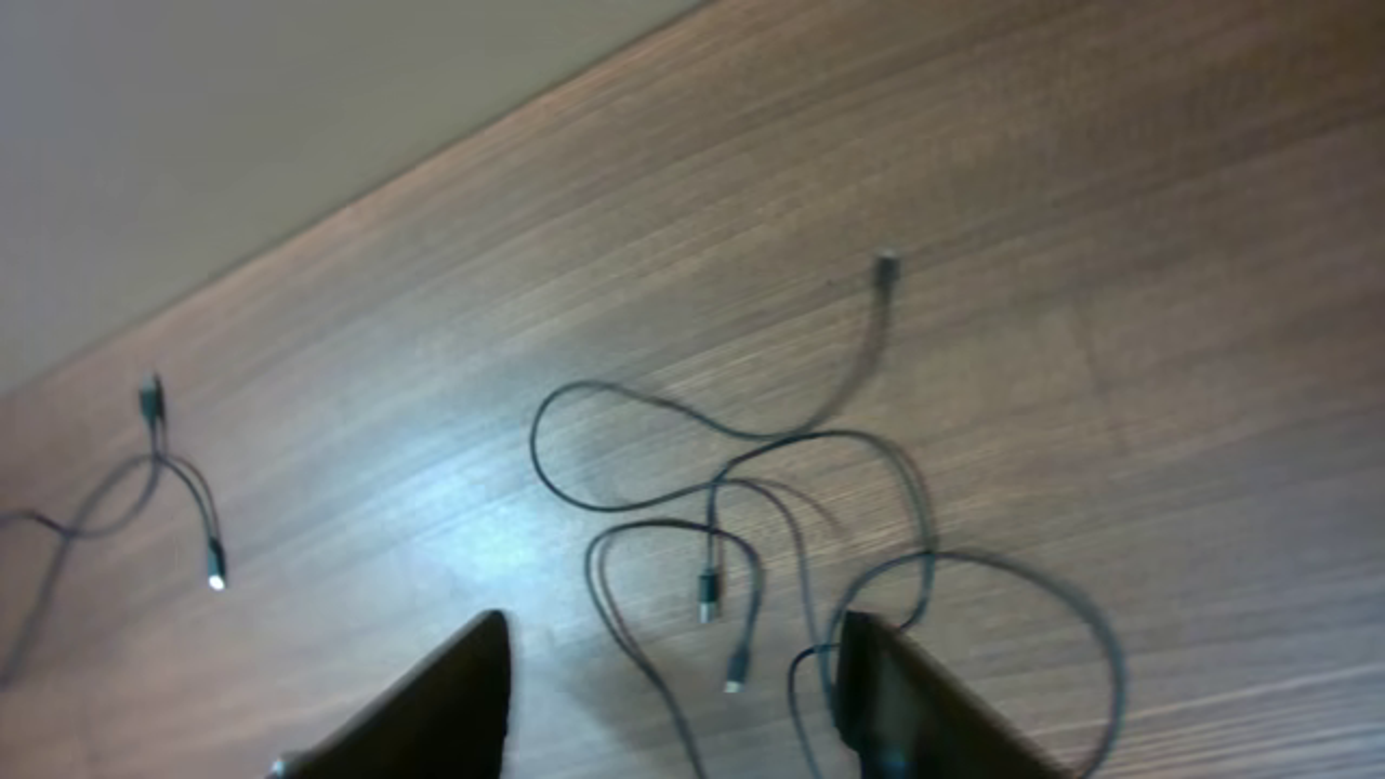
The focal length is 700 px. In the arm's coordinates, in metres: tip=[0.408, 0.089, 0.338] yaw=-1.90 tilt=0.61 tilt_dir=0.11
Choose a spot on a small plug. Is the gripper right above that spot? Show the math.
Small plug: pixel (708, 583)
Spot straight below the gripper: (852, 512)
Error right in the picture ≈ -0.090 m
Error up in the picture ≈ -0.046 m
Picture right, in the arm's axes = (cos(yaw), sin(yaw)) = (cos(-1.90), sin(-1.90)) = (-0.323, -0.946)
Picture up, in the arm's axes = (-sin(yaw), cos(yaw)) = (0.946, -0.323)
Move = error right × picture right + error up × picture up = -0.090 × (-0.323, -0.946) + (-0.046) × (0.946, -0.323) = (-0.014, 0.100) m
Goal = tip + move = (0.408, 0.089) + (-0.014, 0.100) = (0.394, 0.189) m
Length of the move = √((-0.014)² + 0.100²) = 0.101 m
Lined up (within 0.02 m)? 0.101 ≥ 0.02, so no
